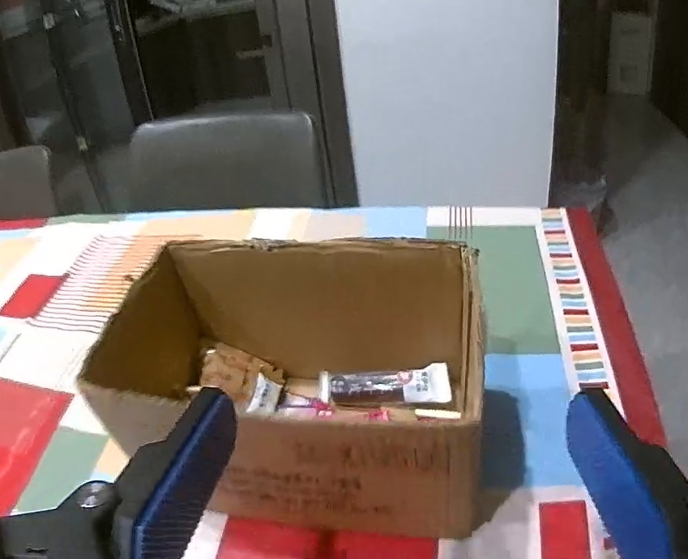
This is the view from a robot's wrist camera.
Prompt: What's nearer the camera in this picture, the box @ (362, 473) or the spot at (671, 390)?
Response: The box @ (362, 473), by the look of it.

Prompt: Is the distance from the camera to the spot at (85, 41) smaller than the distance from the camera to the dark bar @ (386, 386)? Write 1 for yes and 0 for no.
Response: 0

Prompt: How far back from the lens is the spot at (598, 131) (feet)?
Response: About 8 feet.

Prompt: The spot at (372, 170) closer than the spot at (556, 96)? Write 1 for yes and 0 for no.
Response: 0

Prompt: How far off is the spot at (503, 27) from whoever took this picture (feet)?
Response: 4 feet from the camera.

Prompt: What distance is the spot at (676, 224) from the camera at (feet)?
Response: Roughly 6 feet.

